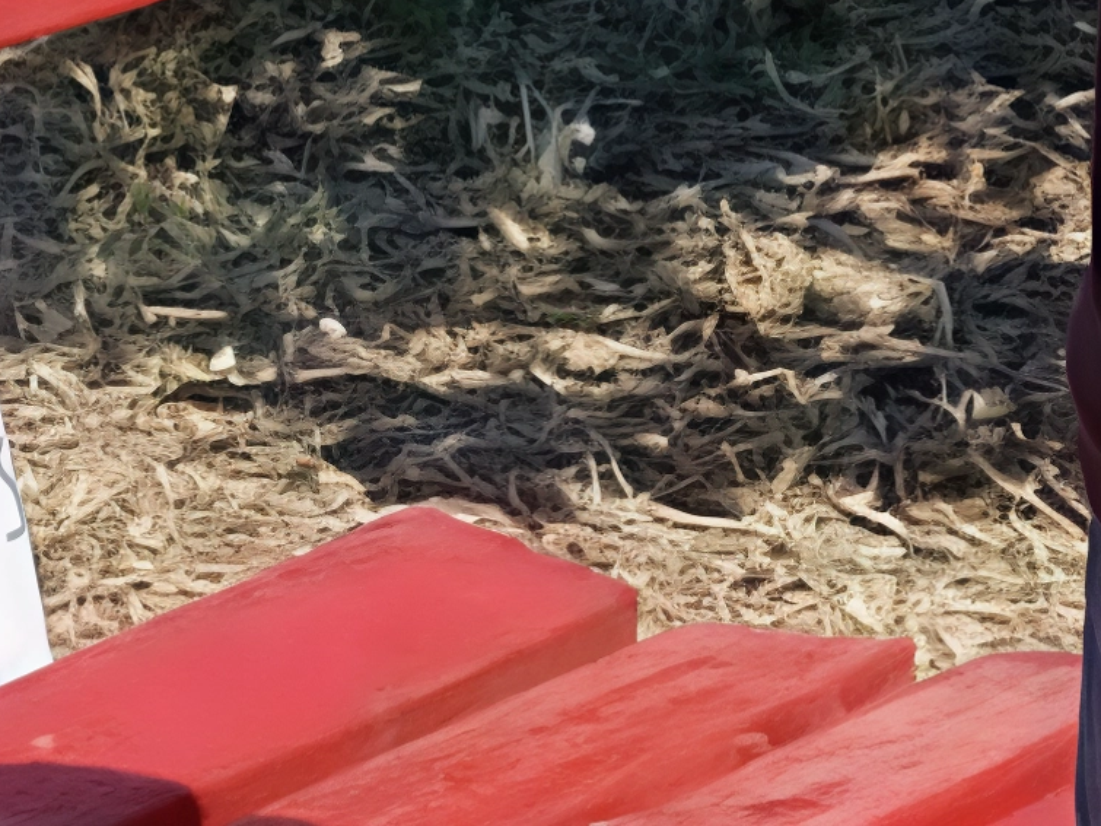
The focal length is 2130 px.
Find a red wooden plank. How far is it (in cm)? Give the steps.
Pixel: (611, 731)
Edge pixels: (239, 825), (913, 653)
Span in pixels = √((913 - 239)² + (825 - 653)²) = 696 px
True span ≈ 27.2 cm
Distance = focal length × true span / span in pixels = 2130 × 27.2 / 696 = 83.2 cm
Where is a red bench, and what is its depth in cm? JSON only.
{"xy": [465, 715], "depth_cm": 88.0}
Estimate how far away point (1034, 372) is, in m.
1.146
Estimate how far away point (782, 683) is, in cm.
86.3
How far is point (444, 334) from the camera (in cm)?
127.8
